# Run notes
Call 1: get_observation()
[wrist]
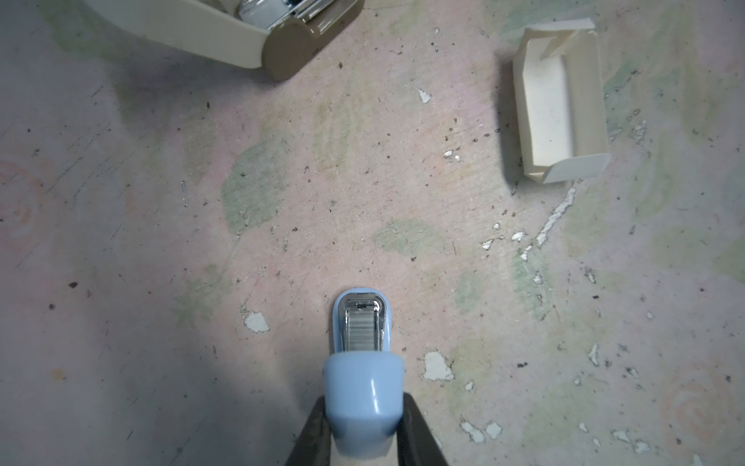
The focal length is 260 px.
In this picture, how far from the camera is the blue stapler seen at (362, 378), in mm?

It's 78 mm away.

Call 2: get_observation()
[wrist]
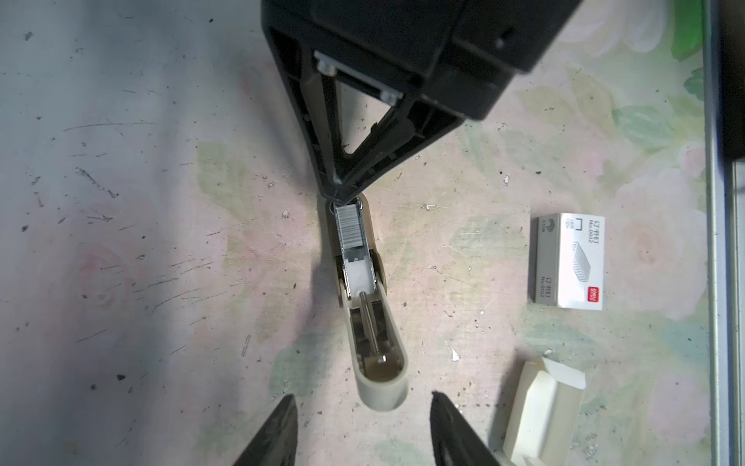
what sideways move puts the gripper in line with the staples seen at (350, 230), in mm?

Roughly 5 mm to the left for the staples seen at (350, 230).

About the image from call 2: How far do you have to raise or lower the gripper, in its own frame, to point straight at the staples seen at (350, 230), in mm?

That's 34 mm up, gripper frame.

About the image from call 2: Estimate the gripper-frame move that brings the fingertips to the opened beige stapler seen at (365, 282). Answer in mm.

Travel 3 mm to the right, 11 mm up and 59 mm forward.

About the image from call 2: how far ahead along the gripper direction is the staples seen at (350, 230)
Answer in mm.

Around 73 mm to go.

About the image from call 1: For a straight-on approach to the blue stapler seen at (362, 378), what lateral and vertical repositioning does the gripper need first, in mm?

Move 1 mm to the right and 21 mm up.

